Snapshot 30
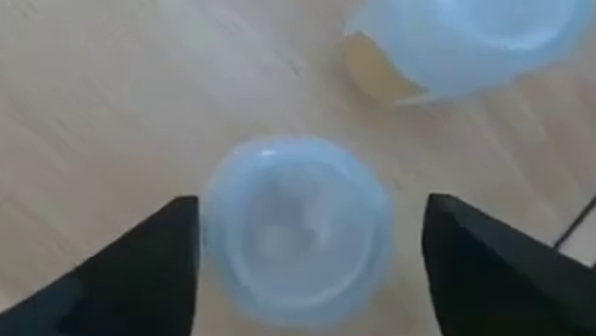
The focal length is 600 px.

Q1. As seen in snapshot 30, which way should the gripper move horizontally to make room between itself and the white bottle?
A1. Left

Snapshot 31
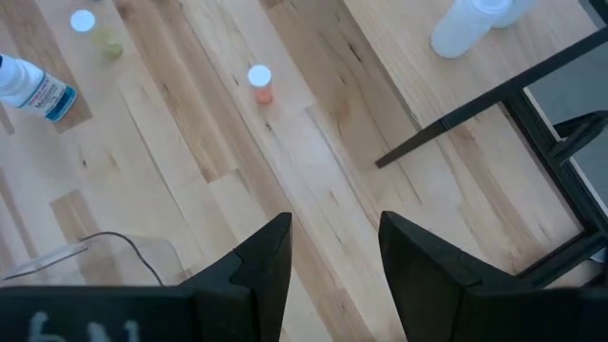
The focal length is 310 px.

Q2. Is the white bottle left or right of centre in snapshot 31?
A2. Left

